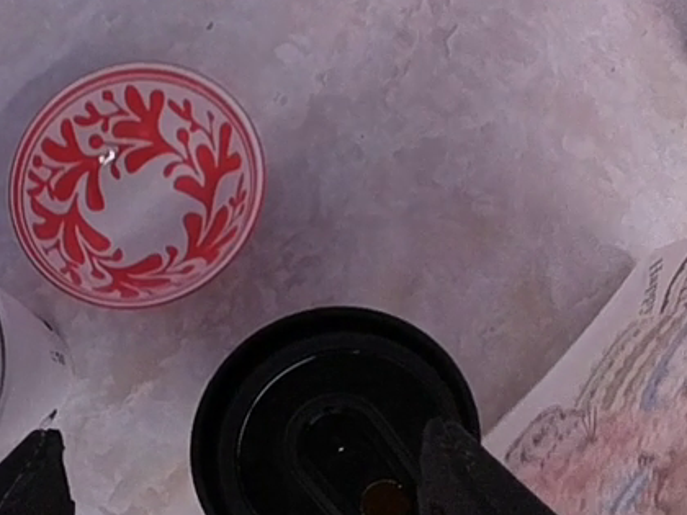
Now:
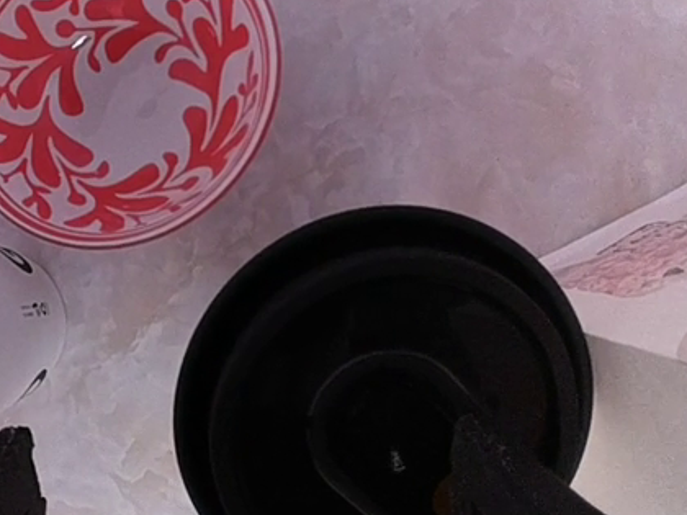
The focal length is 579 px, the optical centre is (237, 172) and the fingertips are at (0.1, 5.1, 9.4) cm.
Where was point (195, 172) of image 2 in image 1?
[191, 262]
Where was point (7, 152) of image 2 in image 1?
[46, 232]
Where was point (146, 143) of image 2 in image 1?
[153, 237]
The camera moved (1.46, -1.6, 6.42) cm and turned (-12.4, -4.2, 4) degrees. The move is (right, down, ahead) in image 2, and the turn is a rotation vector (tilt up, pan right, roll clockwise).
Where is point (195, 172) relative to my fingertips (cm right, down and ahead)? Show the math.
Same point in image 1: (191, 262)
Lens distortion: small
With the camera's turn undone = (191, 262) rotated by (12.4, 4.2, -4) degrees = (236, 137)
Parallax in x = 236 - 195 = 41 px
Pixels from centre = 236 - 237 = -1 px
Depth = (focal length * move right - pixels from centre * move ahead) / parallax = (579 * 1.46 - (-1) * 6.42) / 41 = (845.34 - (-6.42)) / 41 = 851.76 / 41 = 20.8 cm
Right of the camera = (x - centre x) * depth / focal length = (195 - 237) * 20.8 / 579 = -1.5 cm
Down from the camera = (y - centre y) * depth / focal length = (172 - 172) * 20.8 / 579 = 0.0 cm
From the fingertips = (right, down, depth) - fingertips = (-1.5, 0.0, 20.8) - (0.1, 5.1, 9.4) = (-1.6, -5.1, 11.4) cm
Between the fingers? no
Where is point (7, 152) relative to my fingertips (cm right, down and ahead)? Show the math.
Same point in image 1: (46, 232)
Lens distortion: small
With the camera's turn undone = (46, 232) rotated by (12.4, 4.2, -4) degrees = (93, 118)
Parallax in x = 93 - 7 = 86 px
Pixels from centre = 93 - 237 = -144 px
Depth = (focal length * move right - pixels from centre * move ahead) / parallax = (579 * 1.46 - (-144) * 6.42) / 86 = (845.34 - (-924.48)) / 86 = 1769.82 / 86 = 20.6 cm
Right of the camera: about -8.6 cm
Down from the camera: about -0.8 cm
From the fingertips = (right, down, depth) - fingertips = (-8.6, -0.8, 20.6) - (0.1, 5.1, 9.4) = (-8.7, -5.9, 11.2) cm
Between the fingers? no
